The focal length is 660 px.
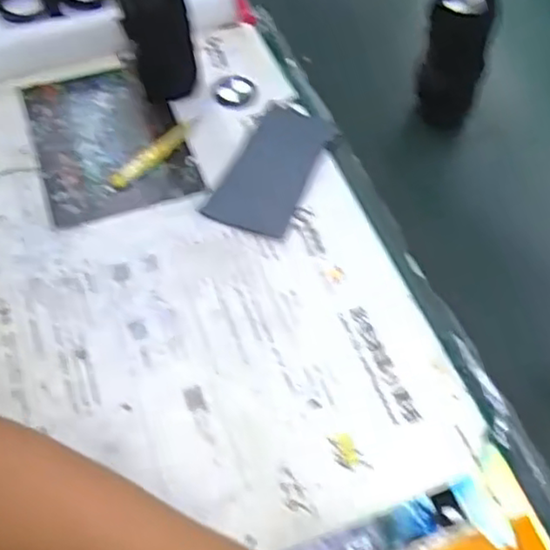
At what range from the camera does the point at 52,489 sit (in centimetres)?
38.2

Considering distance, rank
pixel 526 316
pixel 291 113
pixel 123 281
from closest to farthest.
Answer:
pixel 123 281 → pixel 291 113 → pixel 526 316

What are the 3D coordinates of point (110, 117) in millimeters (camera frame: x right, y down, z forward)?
(-171, -165, 687)

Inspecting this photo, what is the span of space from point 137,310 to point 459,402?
0.893ft

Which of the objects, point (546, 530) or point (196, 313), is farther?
point (196, 313)

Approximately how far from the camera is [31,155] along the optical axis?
2.109ft

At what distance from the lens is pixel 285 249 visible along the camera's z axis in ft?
1.937

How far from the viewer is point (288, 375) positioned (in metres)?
0.530

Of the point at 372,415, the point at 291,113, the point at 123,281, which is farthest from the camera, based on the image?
the point at 291,113

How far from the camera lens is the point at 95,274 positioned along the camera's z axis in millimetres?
576

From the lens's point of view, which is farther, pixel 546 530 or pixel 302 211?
pixel 302 211

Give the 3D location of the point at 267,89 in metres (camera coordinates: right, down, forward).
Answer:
(-0.008, -0.201, 0.698)

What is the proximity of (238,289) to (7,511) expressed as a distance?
25.0 cm

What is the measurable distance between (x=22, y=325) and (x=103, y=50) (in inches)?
12.63

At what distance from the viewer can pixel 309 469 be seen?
1.623 feet

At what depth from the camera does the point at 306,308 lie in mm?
568

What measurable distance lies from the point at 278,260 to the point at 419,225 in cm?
25.1

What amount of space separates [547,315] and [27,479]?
62.7cm

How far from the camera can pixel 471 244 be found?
77.2cm

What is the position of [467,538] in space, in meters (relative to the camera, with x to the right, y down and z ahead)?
(0.134, 0.181, 0.462)

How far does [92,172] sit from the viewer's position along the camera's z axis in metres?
0.638

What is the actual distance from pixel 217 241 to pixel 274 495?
0.741 feet

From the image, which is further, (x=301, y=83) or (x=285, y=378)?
(x=301, y=83)
